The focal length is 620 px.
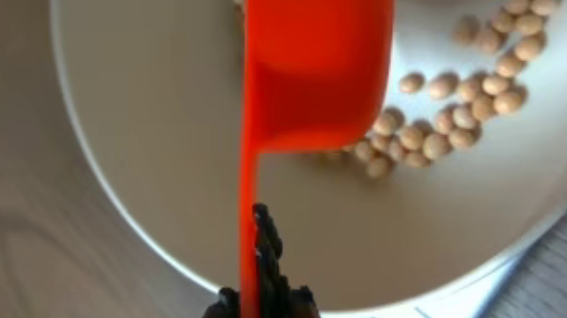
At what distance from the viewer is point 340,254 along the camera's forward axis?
0.563 feet

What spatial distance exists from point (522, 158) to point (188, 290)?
202 mm

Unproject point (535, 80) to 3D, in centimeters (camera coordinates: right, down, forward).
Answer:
(6.9, -2.2, 17.3)

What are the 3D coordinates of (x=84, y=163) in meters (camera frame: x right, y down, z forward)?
(-0.116, 0.003, 0.351)

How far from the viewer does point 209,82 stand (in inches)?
8.72

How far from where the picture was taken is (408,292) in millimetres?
137

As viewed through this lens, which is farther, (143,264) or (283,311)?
(143,264)

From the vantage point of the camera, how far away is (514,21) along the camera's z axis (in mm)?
174

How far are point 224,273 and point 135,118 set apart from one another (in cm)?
6.5

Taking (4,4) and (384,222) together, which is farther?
(4,4)

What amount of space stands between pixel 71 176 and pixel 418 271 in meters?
0.265

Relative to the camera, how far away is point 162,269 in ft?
1.063

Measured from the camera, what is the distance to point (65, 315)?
0.376 m

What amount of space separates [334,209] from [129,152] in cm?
6.7

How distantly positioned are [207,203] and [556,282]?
0.122 m

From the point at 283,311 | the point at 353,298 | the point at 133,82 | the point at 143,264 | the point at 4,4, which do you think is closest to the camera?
the point at 283,311

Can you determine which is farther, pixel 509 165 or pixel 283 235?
pixel 283 235

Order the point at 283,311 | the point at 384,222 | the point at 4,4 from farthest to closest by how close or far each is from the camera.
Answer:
the point at 4,4 > the point at 384,222 > the point at 283,311

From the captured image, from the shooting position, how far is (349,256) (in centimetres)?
16.9

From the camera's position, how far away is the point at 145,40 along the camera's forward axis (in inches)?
8.22

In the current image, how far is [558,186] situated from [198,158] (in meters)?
0.115

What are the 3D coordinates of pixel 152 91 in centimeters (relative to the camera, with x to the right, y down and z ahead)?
(-4.5, -2.3, 20.8)

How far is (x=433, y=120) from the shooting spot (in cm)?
18.9
